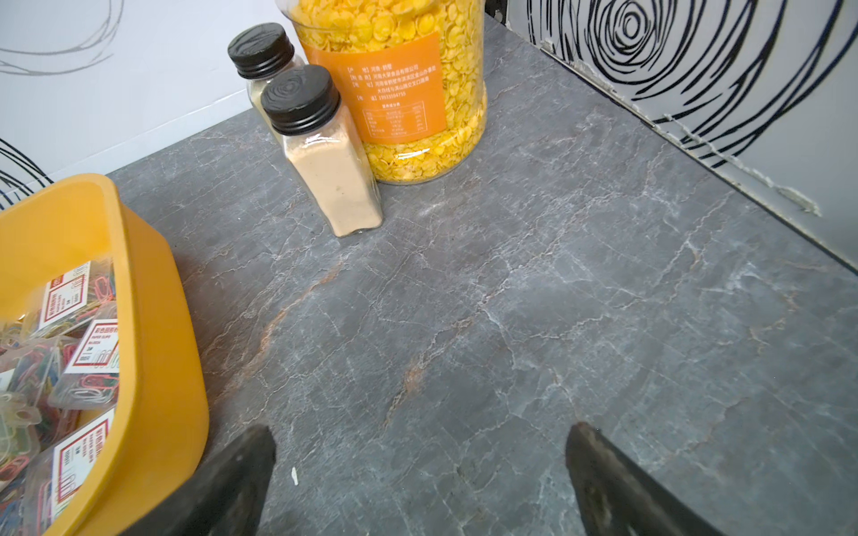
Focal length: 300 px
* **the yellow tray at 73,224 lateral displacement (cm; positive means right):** -28
